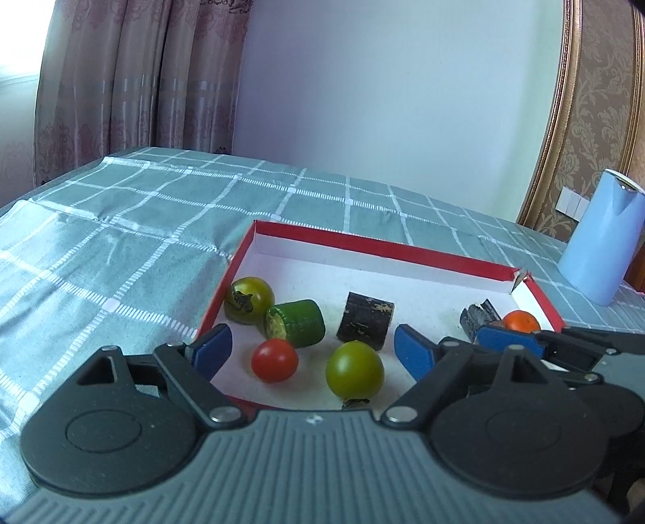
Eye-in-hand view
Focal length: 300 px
What's the z-distance of the orange located at x=521, y=321 from the camera in mm? No need to be exact. Digits only.
220
Distance of the red-rimmed white tray located at x=374, y=246 from the lens in mm? No need to be exact. Digits only.
295
How far away does the green-brown tomato located at x=249, y=299 sit from the point where this was shot in mm? No need to be exact. Digits only.
193
